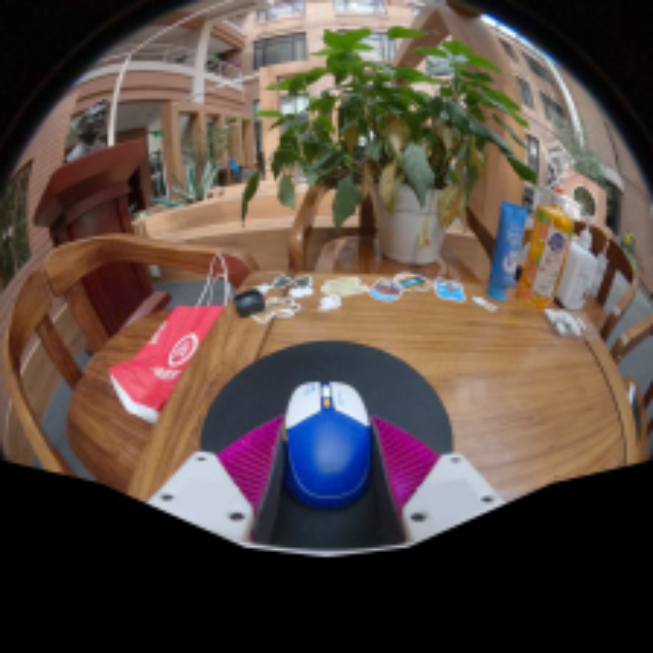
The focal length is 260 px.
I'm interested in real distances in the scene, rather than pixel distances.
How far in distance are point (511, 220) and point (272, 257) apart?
1356 mm

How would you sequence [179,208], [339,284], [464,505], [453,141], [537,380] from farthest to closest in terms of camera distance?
[179,208] → [453,141] → [339,284] → [537,380] → [464,505]

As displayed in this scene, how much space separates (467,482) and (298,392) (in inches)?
6.04

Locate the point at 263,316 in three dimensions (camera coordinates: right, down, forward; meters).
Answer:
(-0.083, -0.012, 0.328)

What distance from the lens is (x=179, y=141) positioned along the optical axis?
328.4 cm

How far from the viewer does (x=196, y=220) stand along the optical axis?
1785 mm

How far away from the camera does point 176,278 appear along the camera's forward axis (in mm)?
1699

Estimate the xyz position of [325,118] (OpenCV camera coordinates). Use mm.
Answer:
(-7, -757, 696)

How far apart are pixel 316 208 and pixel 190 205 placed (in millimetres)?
1596

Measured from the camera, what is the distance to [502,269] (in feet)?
1.044

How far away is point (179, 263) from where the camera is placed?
563 millimetres

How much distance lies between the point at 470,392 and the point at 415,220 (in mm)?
596

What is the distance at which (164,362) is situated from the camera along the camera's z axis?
454 mm

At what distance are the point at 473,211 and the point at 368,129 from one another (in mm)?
488

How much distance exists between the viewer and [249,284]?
401mm

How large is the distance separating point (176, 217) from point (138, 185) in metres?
3.844

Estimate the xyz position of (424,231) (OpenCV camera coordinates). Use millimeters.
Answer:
(288, -279, 683)

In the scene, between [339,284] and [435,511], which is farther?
[339,284]

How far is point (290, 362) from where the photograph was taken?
10.27 inches

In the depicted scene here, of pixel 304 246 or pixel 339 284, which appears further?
pixel 304 246

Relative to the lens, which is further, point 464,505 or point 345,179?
point 345,179

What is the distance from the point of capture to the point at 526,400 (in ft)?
0.656

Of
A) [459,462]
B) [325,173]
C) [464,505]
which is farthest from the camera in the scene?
[325,173]
